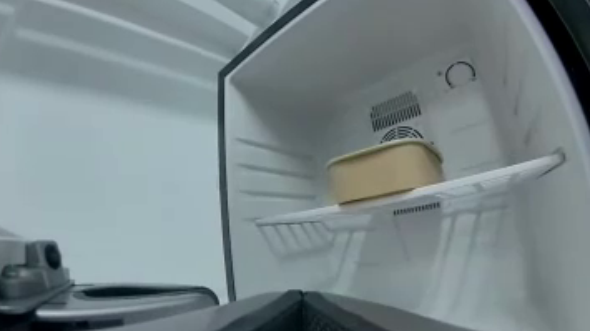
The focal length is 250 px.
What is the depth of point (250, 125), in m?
0.398
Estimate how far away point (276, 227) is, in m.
0.387
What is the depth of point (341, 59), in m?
0.368
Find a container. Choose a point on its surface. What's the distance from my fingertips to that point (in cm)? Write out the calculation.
Where the fingertips would meet: pixel (293, 292), depth ≈ 10.7 cm
Container: pixel (386, 172), depth ≈ 23.0 cm
Forward = object depth − fingertip depth = 23.0 − 10.7 = 12.3 cm
Right of the fingertips ≈ 8.0 cm
Down from the fingertips ≈ -5.5 cm
Straight-line distance = √(forward² + right² + down²) = √(12.3² + 8.0² + (-5.5)²) = 15.7 cm
